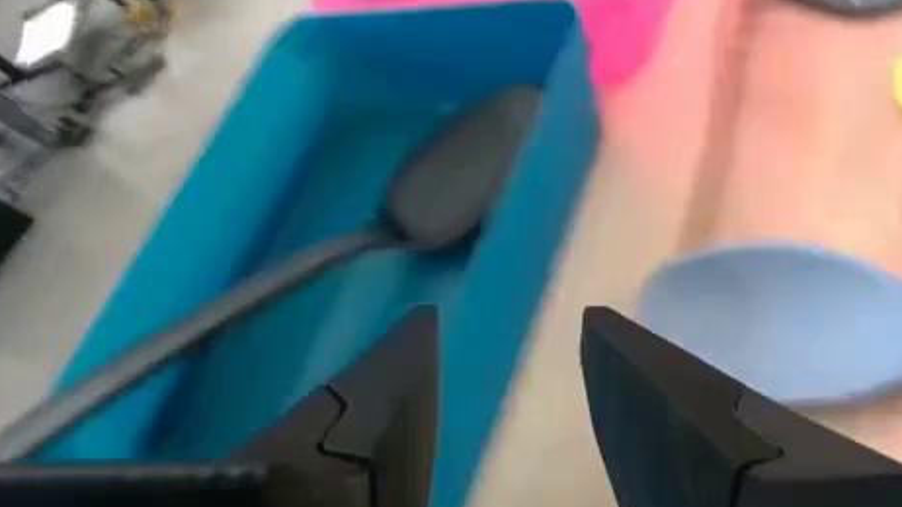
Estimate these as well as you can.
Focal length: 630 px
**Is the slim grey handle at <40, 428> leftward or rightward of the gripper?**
Left, no doubt.

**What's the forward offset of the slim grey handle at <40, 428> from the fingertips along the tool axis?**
About 0.11 m, forward only.

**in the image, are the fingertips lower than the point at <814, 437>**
No.

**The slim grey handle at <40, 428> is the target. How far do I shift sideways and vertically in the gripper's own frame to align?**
Move the gripper 0.18 m left and 0.11 m down.

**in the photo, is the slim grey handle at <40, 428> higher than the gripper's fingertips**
No.

